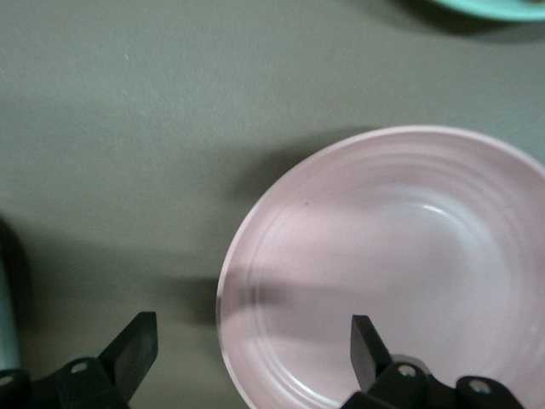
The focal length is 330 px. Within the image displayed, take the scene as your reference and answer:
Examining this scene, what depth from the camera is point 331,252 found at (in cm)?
19.0

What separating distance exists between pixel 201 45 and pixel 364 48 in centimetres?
8.4

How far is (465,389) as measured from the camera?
96 millimetres

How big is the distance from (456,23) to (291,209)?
0.126 meters

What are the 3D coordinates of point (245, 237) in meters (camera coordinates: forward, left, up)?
(0.178, 0.016, -0.016)

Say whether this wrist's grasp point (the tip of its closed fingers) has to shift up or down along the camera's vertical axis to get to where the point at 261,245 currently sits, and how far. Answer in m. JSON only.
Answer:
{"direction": "up", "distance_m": 0.041}

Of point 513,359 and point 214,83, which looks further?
point 513,359

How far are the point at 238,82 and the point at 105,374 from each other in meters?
0.142

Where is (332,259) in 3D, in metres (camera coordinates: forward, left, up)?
(0.190, -0.033, -0.030)

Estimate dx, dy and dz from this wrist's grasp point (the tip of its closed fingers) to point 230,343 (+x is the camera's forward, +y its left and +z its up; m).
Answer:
(0.022, 0.015, -0.015)

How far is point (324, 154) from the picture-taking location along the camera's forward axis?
17.3cm

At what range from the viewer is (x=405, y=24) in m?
0.165

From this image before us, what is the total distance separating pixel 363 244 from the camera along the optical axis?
188 mm

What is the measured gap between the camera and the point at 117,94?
0.576 feet

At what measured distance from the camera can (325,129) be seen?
17.7cm

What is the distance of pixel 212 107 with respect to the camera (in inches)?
6.93

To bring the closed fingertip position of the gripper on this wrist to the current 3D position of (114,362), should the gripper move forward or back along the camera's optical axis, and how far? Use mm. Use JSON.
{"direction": "back", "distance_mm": 49}

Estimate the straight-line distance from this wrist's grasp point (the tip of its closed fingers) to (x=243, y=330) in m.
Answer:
0.030

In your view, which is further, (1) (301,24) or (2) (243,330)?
(2) (243,330)

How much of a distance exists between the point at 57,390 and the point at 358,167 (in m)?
0.157

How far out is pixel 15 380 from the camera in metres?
0.100

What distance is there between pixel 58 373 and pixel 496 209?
214mm

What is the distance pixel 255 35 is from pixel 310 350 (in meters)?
0.182

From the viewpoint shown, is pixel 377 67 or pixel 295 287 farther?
pixel 295 287

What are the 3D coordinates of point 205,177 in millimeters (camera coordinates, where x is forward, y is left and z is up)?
(184, 39, 17)
